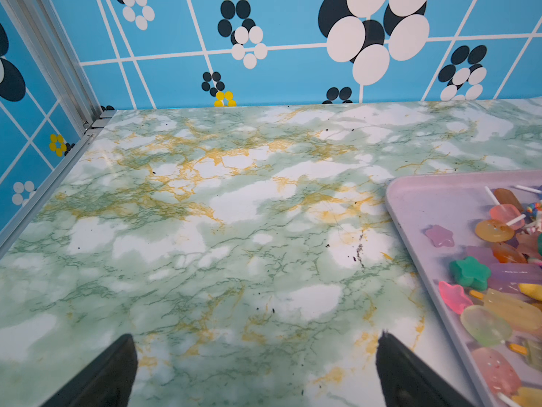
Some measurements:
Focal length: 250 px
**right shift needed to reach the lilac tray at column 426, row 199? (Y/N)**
Y

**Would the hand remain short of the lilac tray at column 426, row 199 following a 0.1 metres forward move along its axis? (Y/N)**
Y

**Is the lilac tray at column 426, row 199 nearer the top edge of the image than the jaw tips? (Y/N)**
Y

